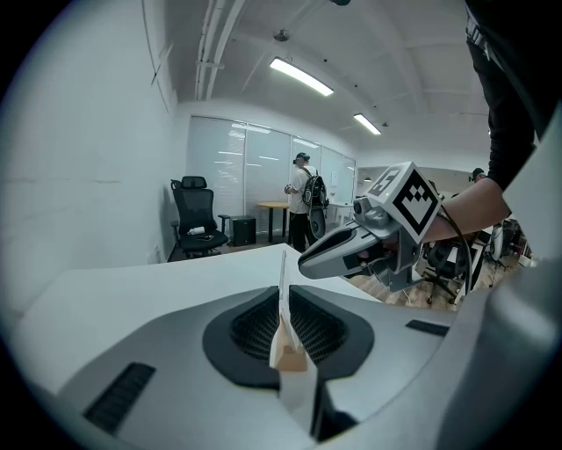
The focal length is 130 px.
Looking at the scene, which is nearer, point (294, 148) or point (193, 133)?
point (193, 133)

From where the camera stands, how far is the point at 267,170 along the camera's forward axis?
2.655m

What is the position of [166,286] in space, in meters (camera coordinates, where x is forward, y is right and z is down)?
(0.260, -0.300, 0.163)

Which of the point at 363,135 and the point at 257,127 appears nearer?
the point at 257,127

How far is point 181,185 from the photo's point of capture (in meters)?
1.401

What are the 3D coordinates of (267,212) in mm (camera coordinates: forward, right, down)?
(2854, -336, -254)

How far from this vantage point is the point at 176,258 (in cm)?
156.1

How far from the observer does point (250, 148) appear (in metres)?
2.359

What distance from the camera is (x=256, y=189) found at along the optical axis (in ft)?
8.605

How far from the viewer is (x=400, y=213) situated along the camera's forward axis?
10.4 centimetres

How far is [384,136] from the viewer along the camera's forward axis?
3.354m

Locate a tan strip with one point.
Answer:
(287, 344)

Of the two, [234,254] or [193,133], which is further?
[193,133]

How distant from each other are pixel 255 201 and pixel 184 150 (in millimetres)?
1595

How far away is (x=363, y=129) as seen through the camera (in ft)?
11.381

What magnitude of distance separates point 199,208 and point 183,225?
0.292 metres

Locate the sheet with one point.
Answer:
[284,282]

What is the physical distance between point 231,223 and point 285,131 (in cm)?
231.0

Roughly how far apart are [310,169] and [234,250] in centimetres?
165.8
